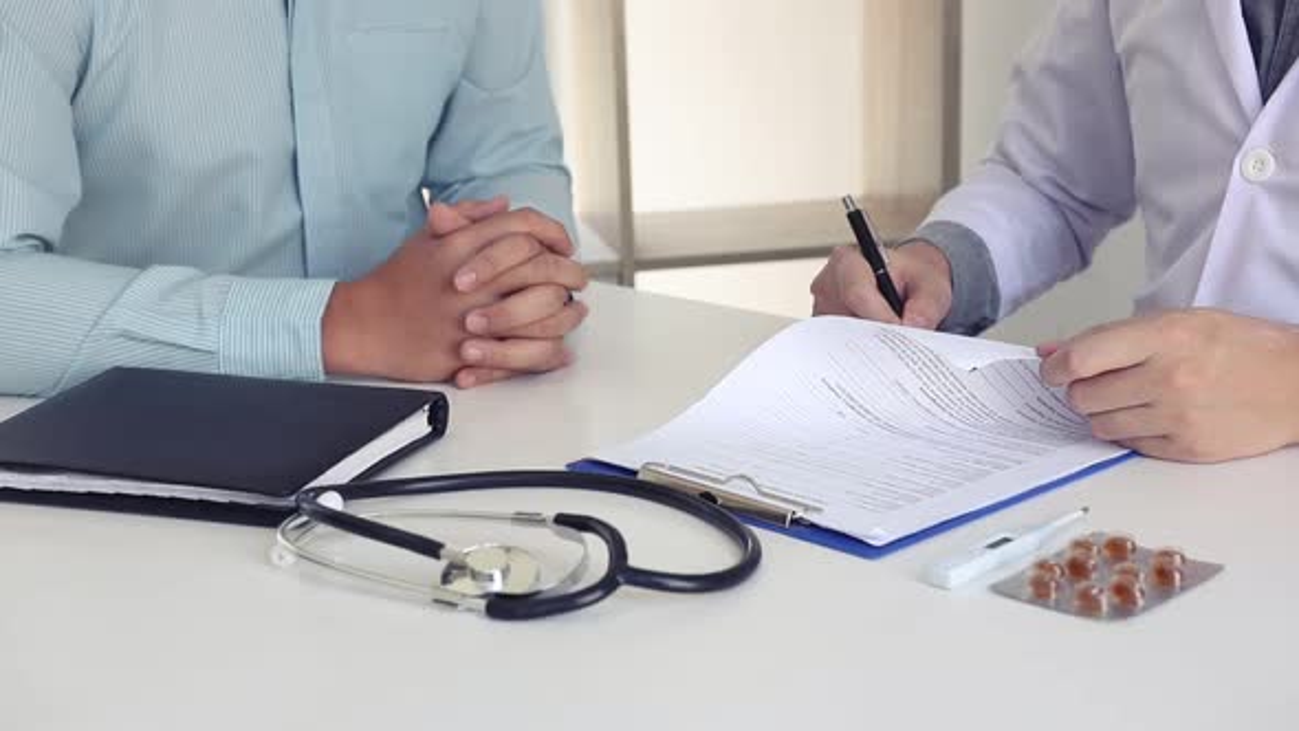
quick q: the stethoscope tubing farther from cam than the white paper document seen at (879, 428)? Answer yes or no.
No.
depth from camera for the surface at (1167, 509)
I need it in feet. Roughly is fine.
5 feet.
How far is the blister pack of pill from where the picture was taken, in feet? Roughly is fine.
5 feet.
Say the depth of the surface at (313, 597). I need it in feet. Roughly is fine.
5 feet.
